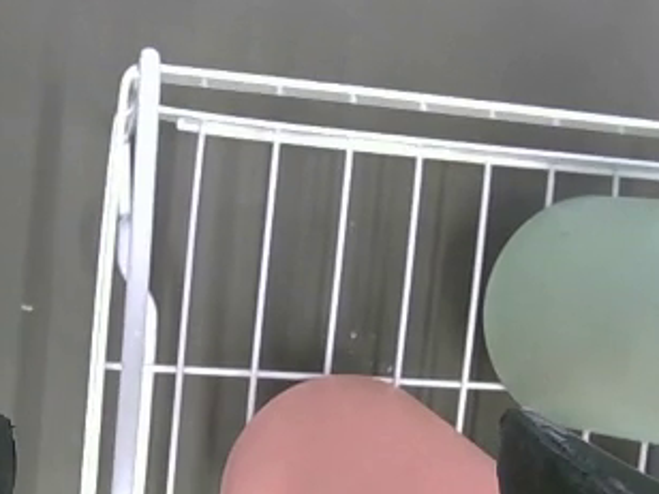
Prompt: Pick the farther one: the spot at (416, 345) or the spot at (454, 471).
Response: The spot at (416, 345)

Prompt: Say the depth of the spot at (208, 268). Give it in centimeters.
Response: 32.6 cm

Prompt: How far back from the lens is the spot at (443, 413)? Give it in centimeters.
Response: 35.3 cm

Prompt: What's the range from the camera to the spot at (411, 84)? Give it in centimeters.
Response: 35.2 cm

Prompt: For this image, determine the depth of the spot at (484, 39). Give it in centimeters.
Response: 36.1 cm

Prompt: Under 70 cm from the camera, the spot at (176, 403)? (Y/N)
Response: Y

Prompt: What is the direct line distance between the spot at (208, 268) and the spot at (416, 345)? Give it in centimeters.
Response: 9.2 cm

